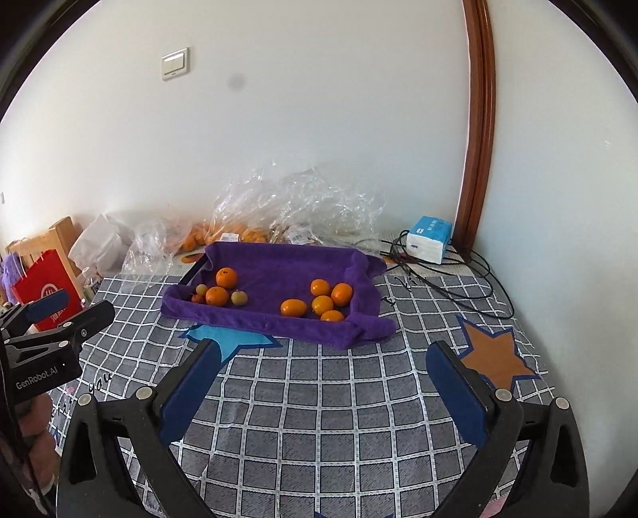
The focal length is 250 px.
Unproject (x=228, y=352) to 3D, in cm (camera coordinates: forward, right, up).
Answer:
(33.4, -14.3, -12.1)

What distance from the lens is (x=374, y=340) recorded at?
345mm

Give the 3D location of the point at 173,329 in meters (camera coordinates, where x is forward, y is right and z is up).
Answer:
(0.362, -0.262, -0.100)

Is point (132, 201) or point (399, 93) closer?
point (399, 93)

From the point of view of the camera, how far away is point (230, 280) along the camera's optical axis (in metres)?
0.433

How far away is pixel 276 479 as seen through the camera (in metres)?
0.189

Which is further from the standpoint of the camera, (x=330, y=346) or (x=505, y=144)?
(x=505, y=144)

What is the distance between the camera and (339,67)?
0.434 metres

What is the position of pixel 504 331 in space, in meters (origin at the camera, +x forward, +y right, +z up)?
(0.343, 0.322, -0.107)

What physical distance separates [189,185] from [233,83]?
307 mm

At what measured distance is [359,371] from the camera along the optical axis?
30.8 centimetres

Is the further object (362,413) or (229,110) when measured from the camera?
(229,110)

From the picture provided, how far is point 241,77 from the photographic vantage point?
43.9 centimetres

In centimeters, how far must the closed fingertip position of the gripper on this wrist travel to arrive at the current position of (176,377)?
7.9

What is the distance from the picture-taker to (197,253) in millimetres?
569

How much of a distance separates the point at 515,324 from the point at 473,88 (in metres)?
0.592

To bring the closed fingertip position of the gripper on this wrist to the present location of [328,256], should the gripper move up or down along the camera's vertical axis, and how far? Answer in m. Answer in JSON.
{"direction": "up", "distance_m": 0.069}

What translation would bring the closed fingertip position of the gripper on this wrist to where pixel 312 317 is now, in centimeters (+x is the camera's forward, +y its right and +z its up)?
(26.1, -1.9, -3.7)

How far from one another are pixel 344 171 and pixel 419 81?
1.071ft

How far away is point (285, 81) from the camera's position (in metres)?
0.454

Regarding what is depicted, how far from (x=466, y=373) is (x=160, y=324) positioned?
45.4 cm

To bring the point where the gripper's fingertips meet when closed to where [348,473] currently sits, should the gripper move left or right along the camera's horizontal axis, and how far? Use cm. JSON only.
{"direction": "right", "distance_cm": 2.5}

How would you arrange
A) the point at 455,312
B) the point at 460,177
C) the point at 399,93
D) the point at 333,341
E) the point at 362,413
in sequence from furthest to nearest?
the point at 460,177 > the point at 399,93 > the point at 455,312 > the point at 333,341 > the point at 362,413

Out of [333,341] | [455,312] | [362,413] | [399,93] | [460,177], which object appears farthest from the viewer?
[460,177]

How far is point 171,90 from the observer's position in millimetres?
428

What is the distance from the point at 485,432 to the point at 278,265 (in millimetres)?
484

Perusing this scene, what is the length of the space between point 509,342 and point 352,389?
0.931 ft
